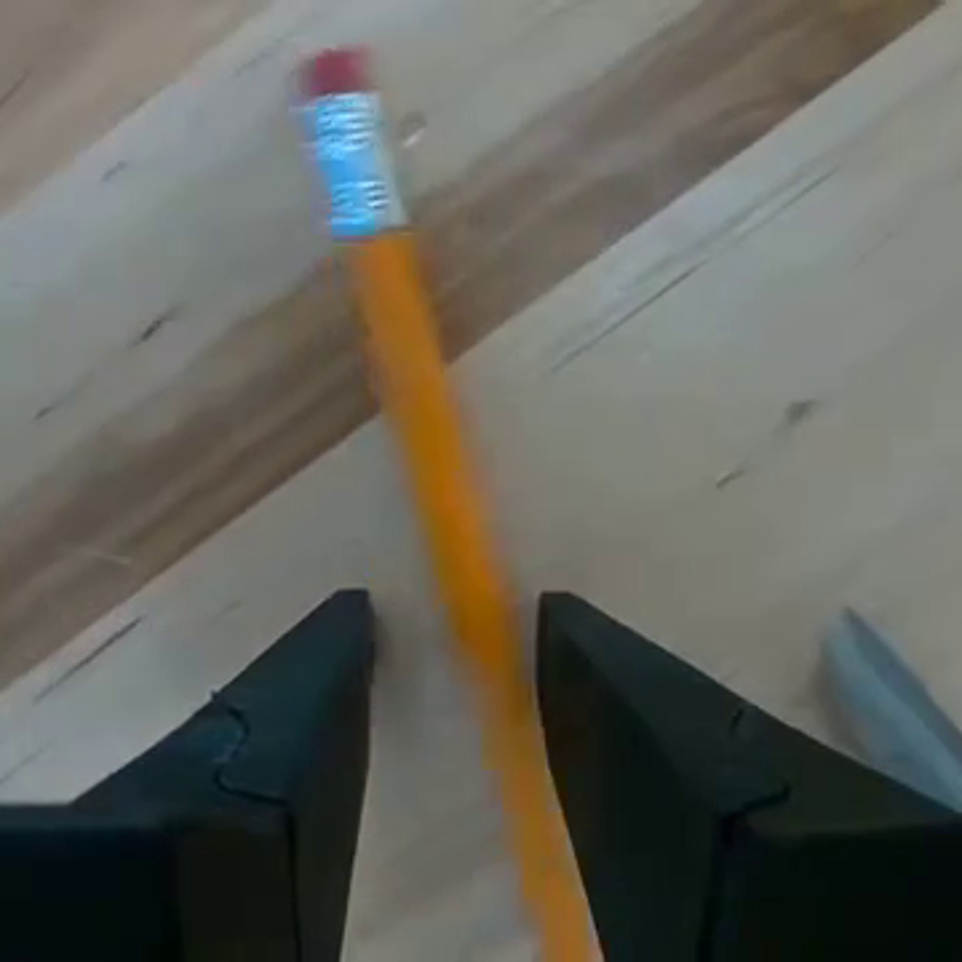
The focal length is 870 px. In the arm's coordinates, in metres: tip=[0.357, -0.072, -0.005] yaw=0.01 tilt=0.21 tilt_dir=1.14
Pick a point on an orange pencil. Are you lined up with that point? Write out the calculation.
Orange pencil: at (415, 375)
Going straight down, the gripper lands at: (460, 639)
Gap right in the image ≈ -0.008 m
Gap up in the image ≈ 0.034 m
Image right, in the arm's axes = (cos(yaw), sin(yaw)) = (cos(0.01), sin(0.01)) = (1.000, 0.010)
Image up, in the arm's axes = (-sin(yaw), cos(yaw)) = (-0.010, 1.000)
Move = gap right · image right + gap up · image up = -0.008 · (1.000, 0.010) + 0.034 · (-0.010, 1.000) = (-0.008, 0.034) m
New position = tip + move = (0.357, -0.072) + (-0.008, 0.034) = (0.349, -0.038) m
Distance to move = √((-0.008)² + 0.034²) = 0.035 m
Lined up (within 0.02 m)? 0.035 ≥ 0.02, so no
